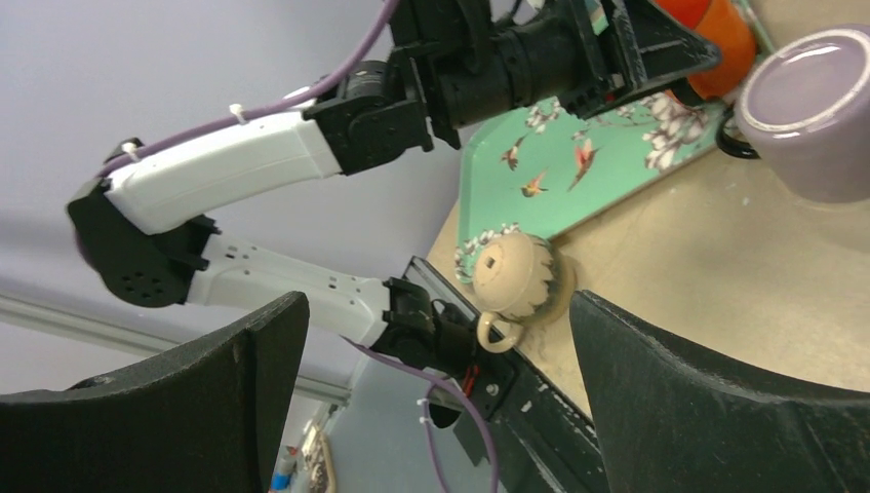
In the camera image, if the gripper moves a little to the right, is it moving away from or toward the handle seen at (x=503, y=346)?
toward

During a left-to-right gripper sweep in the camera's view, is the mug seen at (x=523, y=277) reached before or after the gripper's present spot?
after

